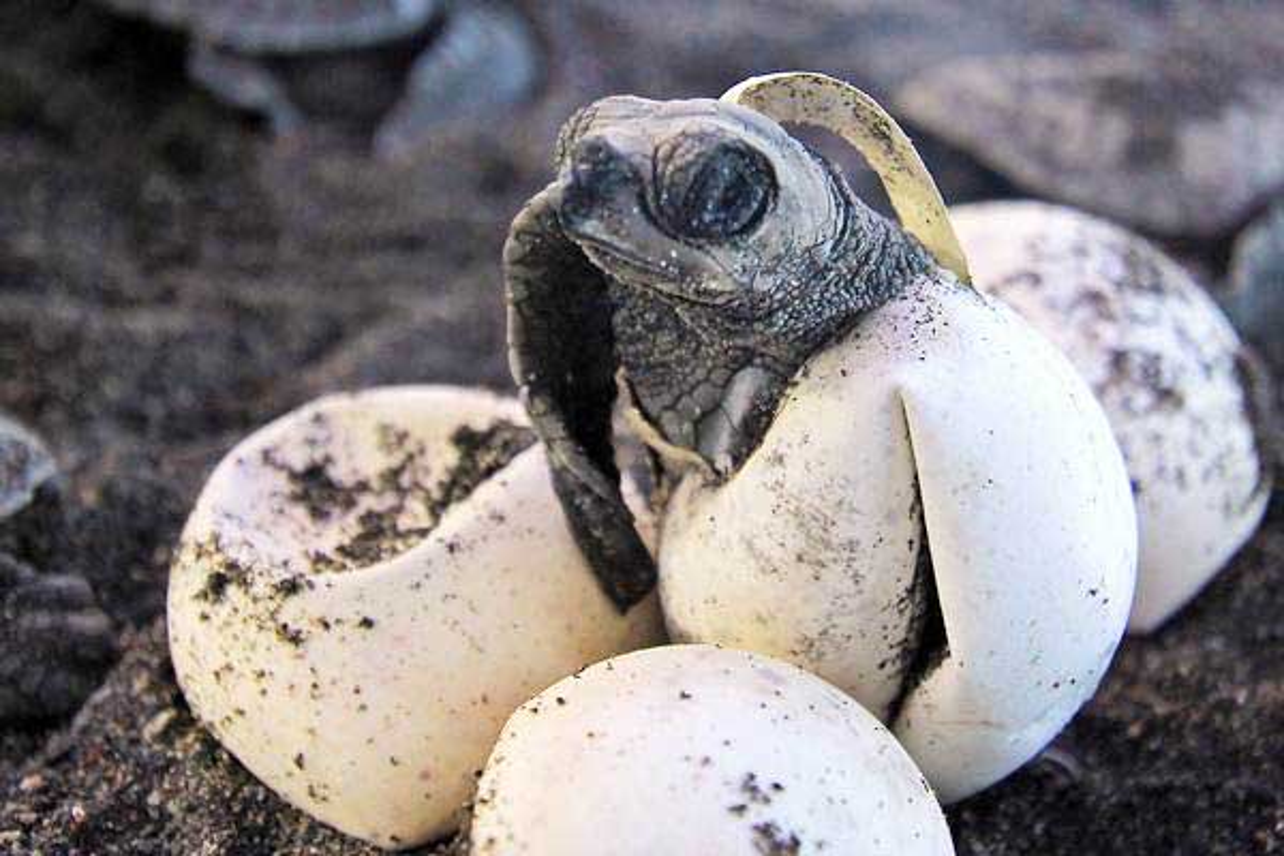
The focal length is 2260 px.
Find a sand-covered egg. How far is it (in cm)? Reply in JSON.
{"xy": [384, 602], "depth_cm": 17.9}
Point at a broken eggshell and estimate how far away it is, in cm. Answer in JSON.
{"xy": [916, 510], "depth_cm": 16.6}
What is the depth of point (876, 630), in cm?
17.1
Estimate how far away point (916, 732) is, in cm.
17.7
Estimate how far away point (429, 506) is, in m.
0.20
